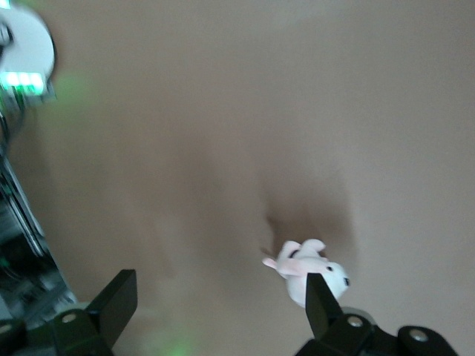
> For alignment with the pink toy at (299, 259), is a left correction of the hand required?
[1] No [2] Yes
1
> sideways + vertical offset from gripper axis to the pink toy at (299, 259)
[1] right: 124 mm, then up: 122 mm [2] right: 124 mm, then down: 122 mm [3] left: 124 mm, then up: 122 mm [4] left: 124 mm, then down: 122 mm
2
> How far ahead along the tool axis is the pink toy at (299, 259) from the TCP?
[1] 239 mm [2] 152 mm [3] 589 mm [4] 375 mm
4
